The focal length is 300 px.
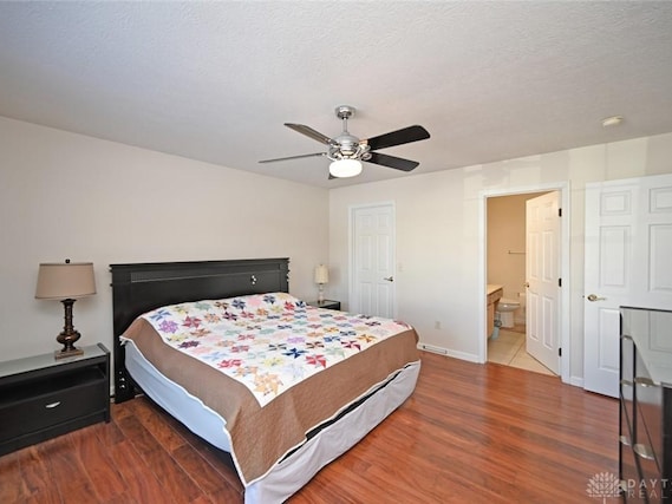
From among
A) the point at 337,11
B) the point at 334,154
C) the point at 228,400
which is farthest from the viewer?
the point at 334,154

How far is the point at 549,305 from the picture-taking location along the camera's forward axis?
11.4 feet

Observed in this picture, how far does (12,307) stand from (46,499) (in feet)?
4.92

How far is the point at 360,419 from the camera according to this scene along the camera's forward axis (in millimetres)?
2169

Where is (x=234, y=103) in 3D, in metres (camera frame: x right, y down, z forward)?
(-0.71, -1.04, 2.11)

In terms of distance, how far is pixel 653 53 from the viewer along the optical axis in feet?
5.03

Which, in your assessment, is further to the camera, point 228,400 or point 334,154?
point 334,154

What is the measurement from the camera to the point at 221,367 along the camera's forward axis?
187cm

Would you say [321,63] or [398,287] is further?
[398,287]

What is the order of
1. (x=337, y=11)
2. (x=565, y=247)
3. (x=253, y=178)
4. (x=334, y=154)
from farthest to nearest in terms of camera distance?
(x=253, y=178), (x=565, y=247), (x=334, y=154), (x=337, y=11)

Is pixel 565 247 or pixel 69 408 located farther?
pixel 565 247

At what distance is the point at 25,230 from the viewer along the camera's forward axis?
246 cm

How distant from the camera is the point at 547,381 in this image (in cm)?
314

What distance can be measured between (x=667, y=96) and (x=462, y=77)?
149 centimetres

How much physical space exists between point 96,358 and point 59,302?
0.63 meters

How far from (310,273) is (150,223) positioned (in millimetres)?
2418

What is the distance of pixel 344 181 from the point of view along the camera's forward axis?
469 centimetres

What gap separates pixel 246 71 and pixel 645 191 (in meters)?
3.44

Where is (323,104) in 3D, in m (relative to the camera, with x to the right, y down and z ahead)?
(-0.09, -1.03, 2.08)

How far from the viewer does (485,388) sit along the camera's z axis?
2.99 metres

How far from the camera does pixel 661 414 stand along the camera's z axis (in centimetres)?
88

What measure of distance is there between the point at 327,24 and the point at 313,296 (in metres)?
4.06

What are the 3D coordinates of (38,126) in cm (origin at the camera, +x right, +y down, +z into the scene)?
(-246, -104, 252)
